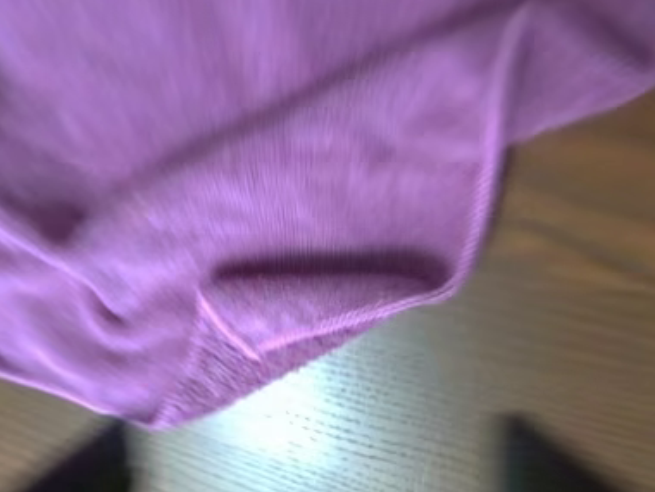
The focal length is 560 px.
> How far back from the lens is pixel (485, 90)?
19.6 cm
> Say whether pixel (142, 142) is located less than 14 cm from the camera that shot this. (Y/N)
N
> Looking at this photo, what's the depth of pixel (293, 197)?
22.4 cm
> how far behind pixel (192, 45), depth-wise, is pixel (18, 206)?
4.0 cm
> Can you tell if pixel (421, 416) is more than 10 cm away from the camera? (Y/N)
Y
